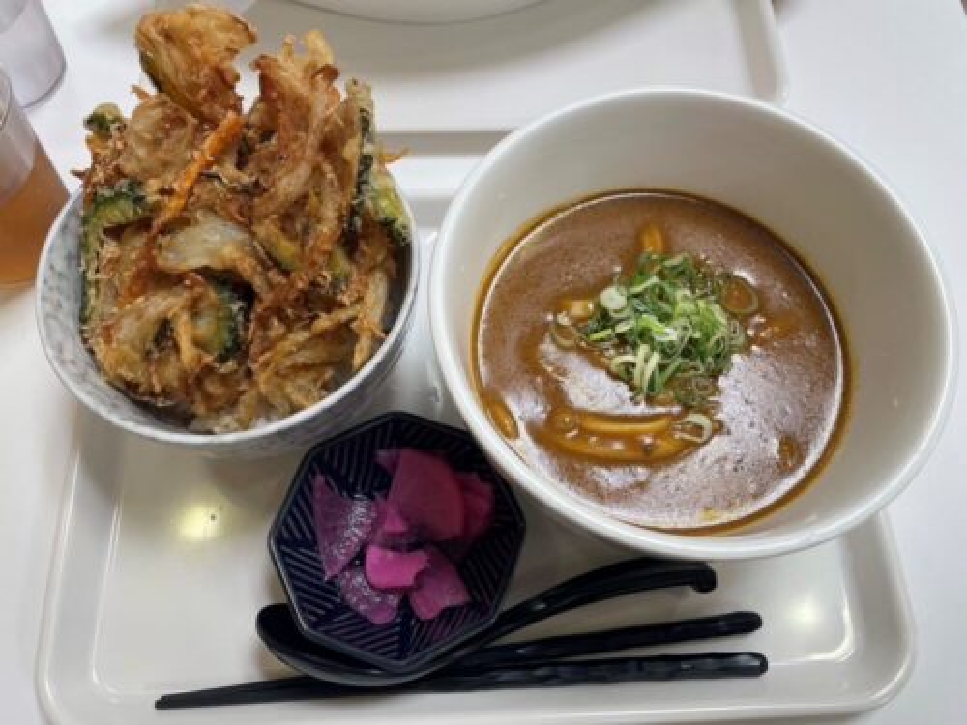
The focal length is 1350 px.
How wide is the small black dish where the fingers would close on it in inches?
It measures about 4 inches.
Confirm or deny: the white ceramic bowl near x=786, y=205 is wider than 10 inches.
no
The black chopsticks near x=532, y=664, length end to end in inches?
Around 9 inches, longest side.
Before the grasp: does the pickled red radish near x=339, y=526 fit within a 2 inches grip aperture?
yes
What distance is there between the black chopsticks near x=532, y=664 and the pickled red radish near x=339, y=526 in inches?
They're about 3 inches apart.
